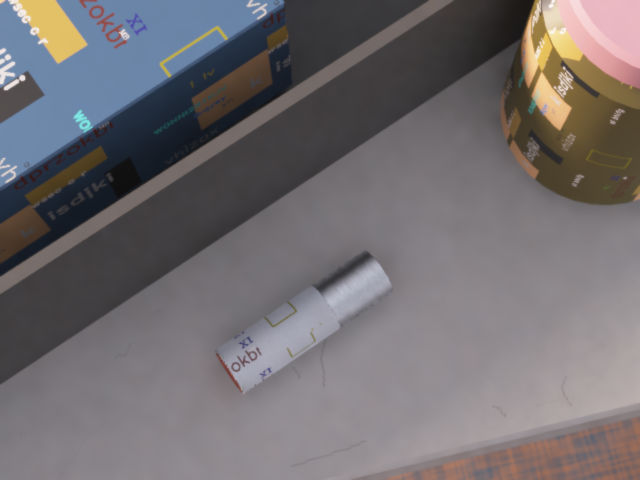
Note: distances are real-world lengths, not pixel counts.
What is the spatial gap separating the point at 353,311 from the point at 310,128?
0.067 m

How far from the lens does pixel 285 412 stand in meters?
0.409

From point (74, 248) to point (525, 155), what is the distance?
0.171m

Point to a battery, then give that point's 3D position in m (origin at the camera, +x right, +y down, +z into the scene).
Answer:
(304, 321), at (-0.005, 0.028, 0.401)

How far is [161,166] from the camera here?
0.426 meters

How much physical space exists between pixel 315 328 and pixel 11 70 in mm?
134

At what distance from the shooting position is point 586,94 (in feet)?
1.173

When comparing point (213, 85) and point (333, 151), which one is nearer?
point (213, 85)

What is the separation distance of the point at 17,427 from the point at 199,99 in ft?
0.434

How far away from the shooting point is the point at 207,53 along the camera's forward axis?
37.5 centimetres

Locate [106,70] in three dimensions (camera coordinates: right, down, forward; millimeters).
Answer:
(-69, -55, 374)

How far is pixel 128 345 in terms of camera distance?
416 millimetres

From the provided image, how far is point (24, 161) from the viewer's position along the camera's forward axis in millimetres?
365

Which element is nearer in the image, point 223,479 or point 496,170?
point 223,479

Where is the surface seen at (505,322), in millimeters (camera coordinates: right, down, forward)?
(68, 30, 420)

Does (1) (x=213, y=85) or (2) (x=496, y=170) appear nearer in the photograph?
(1) (x=213, y=85)

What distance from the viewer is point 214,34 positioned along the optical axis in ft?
1.235

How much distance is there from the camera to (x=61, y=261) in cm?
35.2
